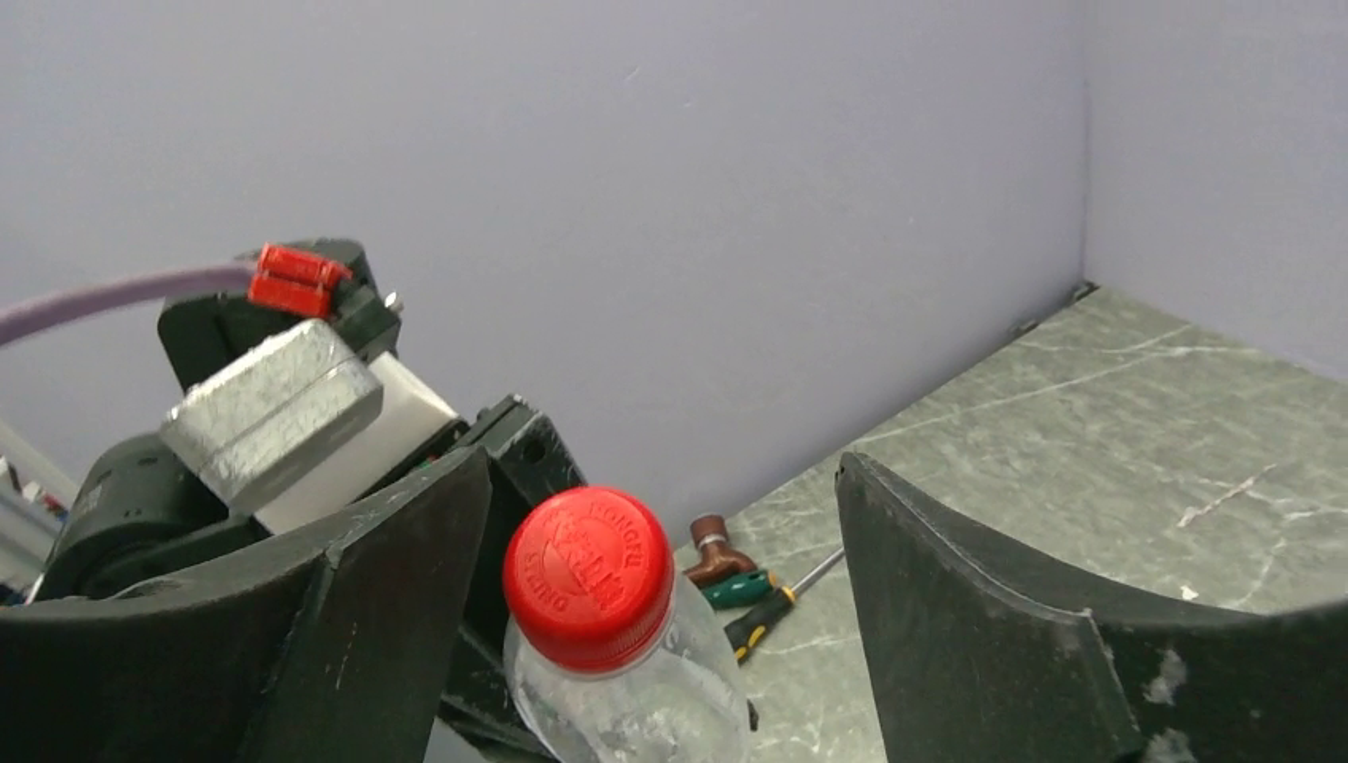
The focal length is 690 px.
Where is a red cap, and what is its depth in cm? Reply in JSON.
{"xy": [587, 555], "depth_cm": 12.3}
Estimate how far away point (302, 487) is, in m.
0.173
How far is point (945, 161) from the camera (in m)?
0.702
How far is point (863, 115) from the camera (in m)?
0.643
